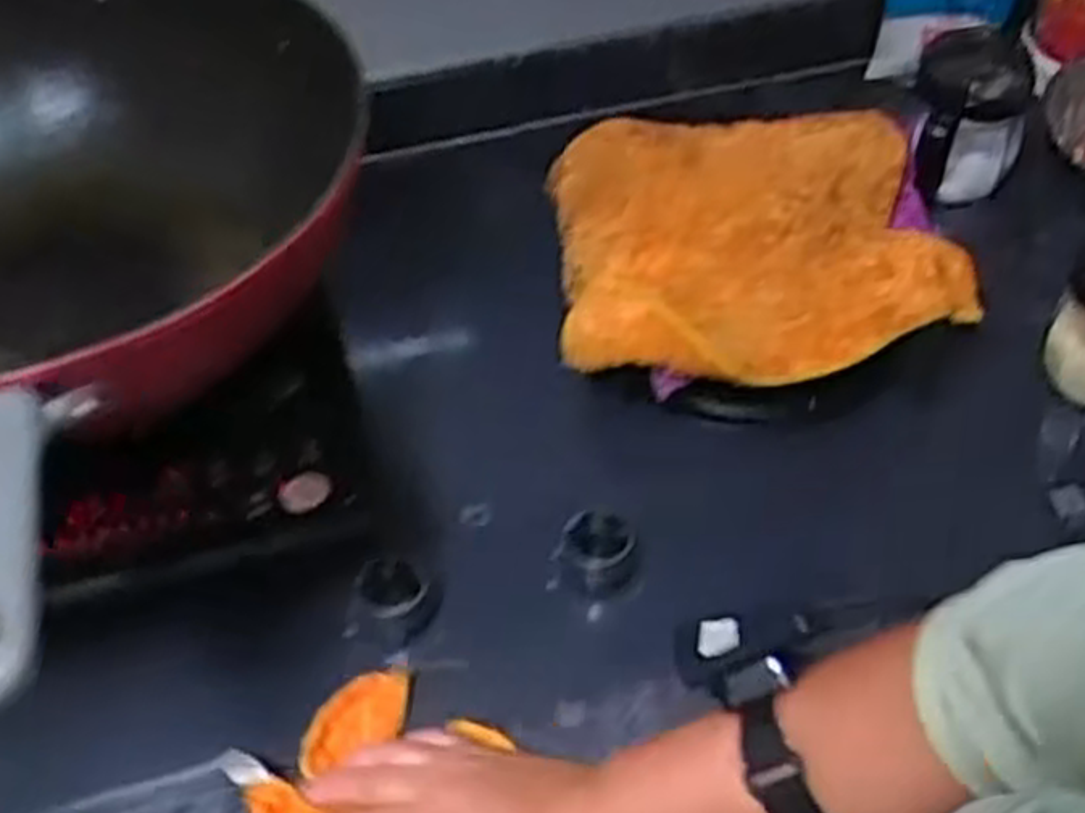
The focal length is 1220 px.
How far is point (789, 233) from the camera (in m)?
0.71
